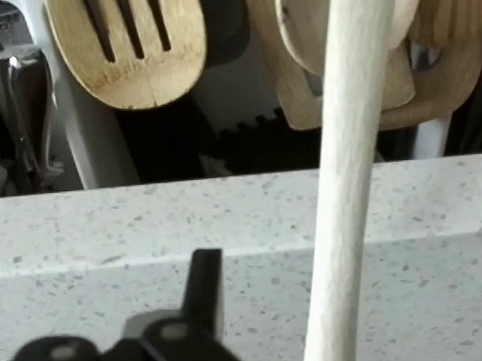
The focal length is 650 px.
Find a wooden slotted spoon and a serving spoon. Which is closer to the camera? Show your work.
Wooden slotted spoon: pixel (124, 76), depth ~ 26.5 cm
Serving spoon: pixel (346, 154), depth ~ 19.0 cm
Comparison: 19.0 < 26.5
Closer: serving spoon
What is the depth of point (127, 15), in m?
0.255
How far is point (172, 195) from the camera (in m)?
0.241
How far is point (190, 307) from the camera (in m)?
0.131
